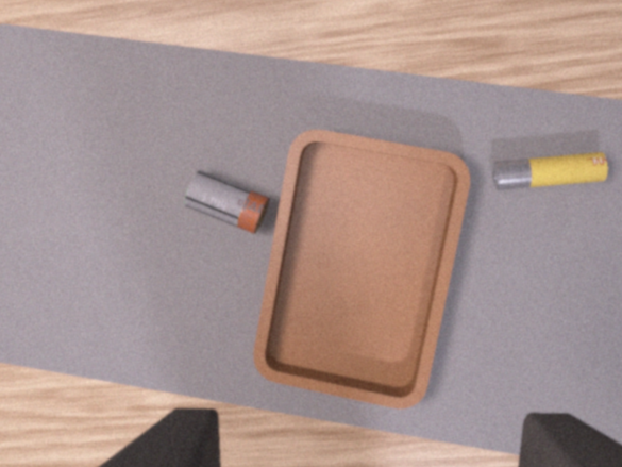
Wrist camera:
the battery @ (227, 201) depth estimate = 40.5 centimeters.
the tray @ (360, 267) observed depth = 42.4 centimeters.
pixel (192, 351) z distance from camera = 44.5 centimeters.
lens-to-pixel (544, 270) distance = 41.5 centimeters.
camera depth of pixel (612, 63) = 39.8 centimeters.
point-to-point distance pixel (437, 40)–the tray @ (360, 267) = 15.5 centimeters.
